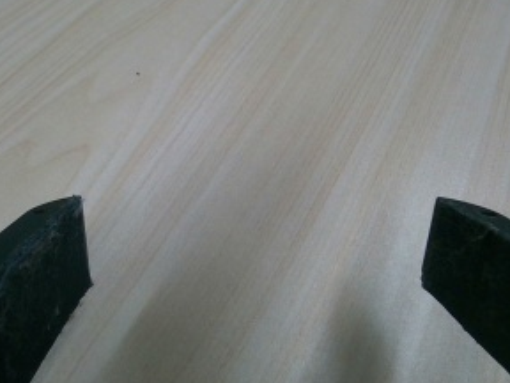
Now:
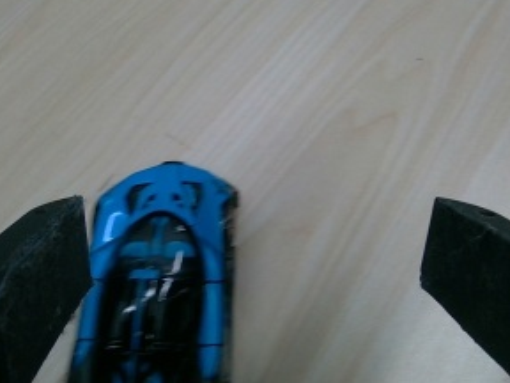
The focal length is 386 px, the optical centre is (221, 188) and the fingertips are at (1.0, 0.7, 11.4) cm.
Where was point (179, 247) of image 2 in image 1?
out of view
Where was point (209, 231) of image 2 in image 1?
out of view
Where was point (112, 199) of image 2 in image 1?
out of view
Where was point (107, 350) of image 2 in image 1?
out of view
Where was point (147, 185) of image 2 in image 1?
out of view
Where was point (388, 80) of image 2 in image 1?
[92, 100]
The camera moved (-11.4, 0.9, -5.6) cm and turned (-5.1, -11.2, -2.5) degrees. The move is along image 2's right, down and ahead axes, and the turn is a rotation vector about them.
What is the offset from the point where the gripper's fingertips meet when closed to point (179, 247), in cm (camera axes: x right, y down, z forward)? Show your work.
Same point in image 1: out of view, so can't triangulate
Estimated depth ≈ 16.7 cm
Right of the camera = (x − centre x) × depth ÷ focal length = (179 − 221) × 16.7 ÷ 386 = -1.8 cm
Down from the camera = (y − centre y) × depth ÷ focal length = (247 − 188) × 16.7 ÷ 386 = 2.6 cm
From the fingertips = (right, down, depth) − fingertips = (-1.8, 2.6, 16.7) − (1.0, 0.7, 11.4) = (-2.8, 1.9, 5.3) cm
Between the fingers? no
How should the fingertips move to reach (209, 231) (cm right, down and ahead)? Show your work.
Same point in image 1: out of view, so can't triangulate
Estimated depth ≈ 17.2 cm
Right of the camera = (x − centre x) × depth ÷ focal length = (209 − 221) × 17.2 ÷ 386 = -0.5 cm
Down from the camera = (y − centre y) × depth ÷ focal length = (231 − 188) × 17.2 ÷ 386 = 1.9 cm
From the fingertips = (right, down, depth) − fingertips = (-0.5, 1.9, 17.2) − (1.0, 0.7, 11.4) = (-1.5, 1.2, 5.8) cm
Between the fingers? no
